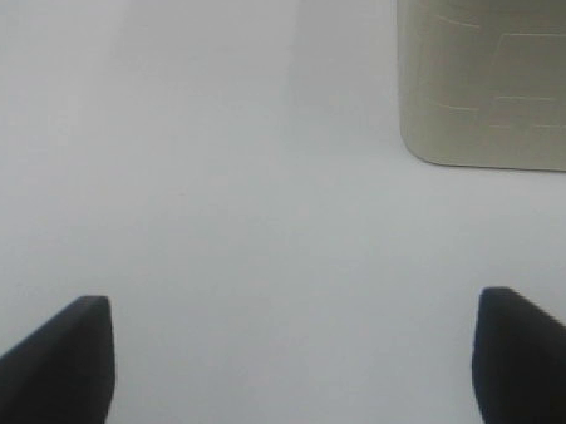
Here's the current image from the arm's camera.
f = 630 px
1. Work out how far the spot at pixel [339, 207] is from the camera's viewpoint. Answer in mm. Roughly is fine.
Roughly 440mm.
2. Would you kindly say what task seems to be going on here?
Possibly approaching the beige object
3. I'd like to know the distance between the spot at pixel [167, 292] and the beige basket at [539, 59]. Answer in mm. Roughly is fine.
Roughly 265mm.
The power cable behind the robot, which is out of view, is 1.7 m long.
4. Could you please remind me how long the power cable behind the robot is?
The power cable is 1.7 m long.
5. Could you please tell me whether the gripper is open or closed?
The gripper is open, with its two dark fingers set well apart.
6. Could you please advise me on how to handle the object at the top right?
Please move in slowly and get a fuller view of it before gripping, since it is only partly in view.
